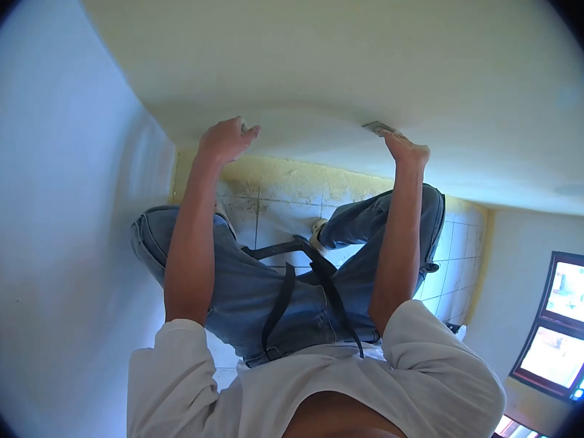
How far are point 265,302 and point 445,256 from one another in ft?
5.360

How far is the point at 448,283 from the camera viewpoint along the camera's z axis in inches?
58.27

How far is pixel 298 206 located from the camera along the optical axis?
101.9cm

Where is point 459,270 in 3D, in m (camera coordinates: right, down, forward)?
(1.494, 0.451, 1.531)

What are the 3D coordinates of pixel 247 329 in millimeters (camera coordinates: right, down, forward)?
(-86, 216, 393)

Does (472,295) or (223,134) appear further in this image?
(472,295)

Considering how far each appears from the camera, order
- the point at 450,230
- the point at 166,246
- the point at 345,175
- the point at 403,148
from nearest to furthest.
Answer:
the point at 166,246 < the point at 403,148 < the point at 345,175 < the point at 450,230

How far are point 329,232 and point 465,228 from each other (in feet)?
5.028

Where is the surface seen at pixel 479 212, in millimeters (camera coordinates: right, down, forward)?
(1715, -66, 1508)

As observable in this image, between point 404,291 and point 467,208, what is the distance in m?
1.709

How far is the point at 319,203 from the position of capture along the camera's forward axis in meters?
1.048

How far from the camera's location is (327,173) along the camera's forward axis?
1.047m

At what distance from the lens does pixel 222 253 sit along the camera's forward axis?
40.8cm

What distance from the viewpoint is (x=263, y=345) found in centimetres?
39.6

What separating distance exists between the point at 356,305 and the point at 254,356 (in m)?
0.243

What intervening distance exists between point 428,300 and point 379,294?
1.503 m

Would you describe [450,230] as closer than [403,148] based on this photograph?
No

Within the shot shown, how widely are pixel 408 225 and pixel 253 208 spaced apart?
0.707 metres

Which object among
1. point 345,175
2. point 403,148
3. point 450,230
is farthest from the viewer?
point 450,230

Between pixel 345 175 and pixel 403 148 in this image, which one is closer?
pixel 403 148

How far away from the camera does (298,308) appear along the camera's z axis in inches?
16.54

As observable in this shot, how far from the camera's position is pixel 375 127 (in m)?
0.491

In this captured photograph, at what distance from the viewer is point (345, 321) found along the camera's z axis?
16.72 inches
